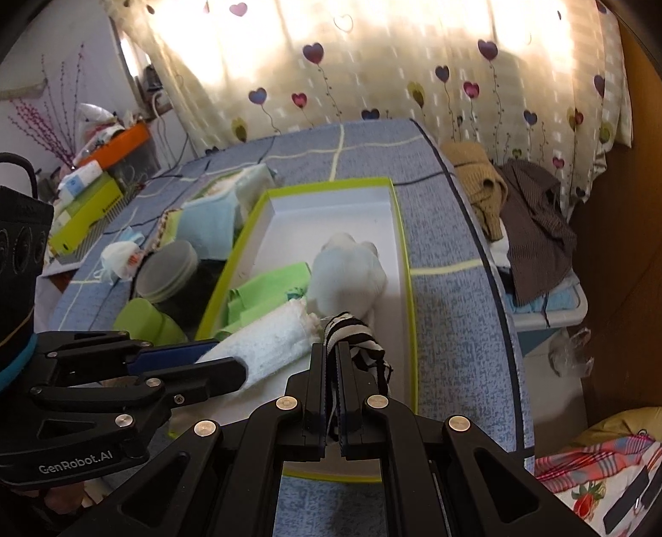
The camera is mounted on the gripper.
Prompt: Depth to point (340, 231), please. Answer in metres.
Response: 0.279m

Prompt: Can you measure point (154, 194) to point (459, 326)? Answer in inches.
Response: 27.6in

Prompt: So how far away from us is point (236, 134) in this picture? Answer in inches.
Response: 24.7in

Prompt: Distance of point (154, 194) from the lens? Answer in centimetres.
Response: 54.4cm

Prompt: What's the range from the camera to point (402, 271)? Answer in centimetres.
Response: 20.5cm

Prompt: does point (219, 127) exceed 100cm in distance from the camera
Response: no

